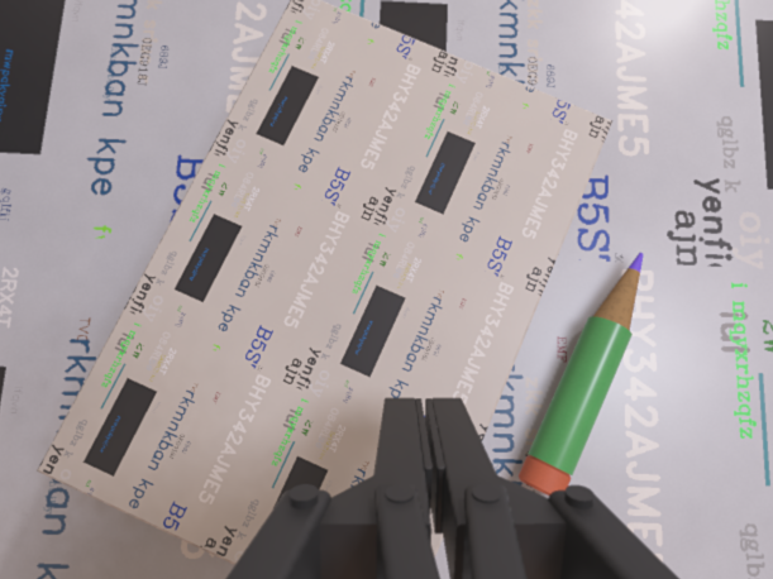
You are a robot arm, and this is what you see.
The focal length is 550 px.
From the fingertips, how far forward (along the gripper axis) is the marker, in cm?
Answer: 5.4
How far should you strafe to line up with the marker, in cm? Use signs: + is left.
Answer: -5.9
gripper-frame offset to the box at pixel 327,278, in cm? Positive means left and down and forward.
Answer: 2.7, -2.6, 4.8
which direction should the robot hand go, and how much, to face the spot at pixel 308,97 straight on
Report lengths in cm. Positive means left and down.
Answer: 3.4, -8.2
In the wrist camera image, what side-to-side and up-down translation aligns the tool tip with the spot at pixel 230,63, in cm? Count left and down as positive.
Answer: 7.1, -10.0
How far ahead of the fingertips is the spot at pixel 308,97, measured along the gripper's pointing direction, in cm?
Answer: 7.3
